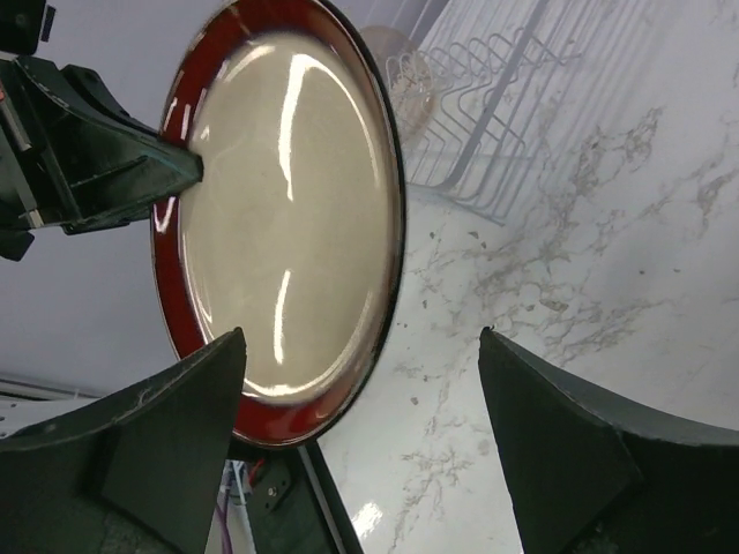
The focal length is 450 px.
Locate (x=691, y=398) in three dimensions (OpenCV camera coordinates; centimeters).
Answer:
(20.8, 7.7, 28.6)

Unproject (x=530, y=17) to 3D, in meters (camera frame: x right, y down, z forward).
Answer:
(0.195, -0.312, 0.535)

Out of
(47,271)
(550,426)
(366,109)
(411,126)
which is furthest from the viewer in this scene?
(47,271)

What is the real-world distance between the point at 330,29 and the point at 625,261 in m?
0.30

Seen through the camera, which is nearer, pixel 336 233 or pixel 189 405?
pixel 189 405

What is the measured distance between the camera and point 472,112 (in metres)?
0.55

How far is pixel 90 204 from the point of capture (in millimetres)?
266

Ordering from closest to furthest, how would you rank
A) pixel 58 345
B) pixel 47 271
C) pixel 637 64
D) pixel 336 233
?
pixel 336 233, pixel 637 64, pixel 47 271, pixel 58 345

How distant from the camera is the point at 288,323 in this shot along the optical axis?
20.4 cm

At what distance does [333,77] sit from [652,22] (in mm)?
392

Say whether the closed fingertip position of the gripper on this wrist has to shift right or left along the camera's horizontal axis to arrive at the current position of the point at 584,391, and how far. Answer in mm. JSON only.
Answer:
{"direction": "right", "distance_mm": 47}

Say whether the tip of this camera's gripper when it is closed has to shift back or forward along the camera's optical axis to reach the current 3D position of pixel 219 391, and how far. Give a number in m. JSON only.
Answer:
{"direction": "back", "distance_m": 0.028}

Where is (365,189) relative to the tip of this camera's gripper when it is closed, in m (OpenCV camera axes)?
(0.001, -0.052, 0.012)

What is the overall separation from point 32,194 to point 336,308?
0.666 ft

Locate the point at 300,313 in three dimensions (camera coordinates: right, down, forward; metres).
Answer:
(-0.029, 0.015, 0.197)

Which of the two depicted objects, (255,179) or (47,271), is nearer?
(255,179)

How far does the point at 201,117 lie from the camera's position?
0.817ft

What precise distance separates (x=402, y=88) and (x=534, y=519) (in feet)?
2.10

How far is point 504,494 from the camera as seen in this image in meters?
0.35

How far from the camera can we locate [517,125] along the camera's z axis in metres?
0.49

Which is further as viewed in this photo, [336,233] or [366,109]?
[336,233]

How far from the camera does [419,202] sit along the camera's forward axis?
1.857 feet

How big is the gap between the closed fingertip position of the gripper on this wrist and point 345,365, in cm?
2.5

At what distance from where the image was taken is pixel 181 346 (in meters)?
0.26

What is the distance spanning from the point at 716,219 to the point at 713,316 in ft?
0.23

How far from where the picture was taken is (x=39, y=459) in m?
0.06

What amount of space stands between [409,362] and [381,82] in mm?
373
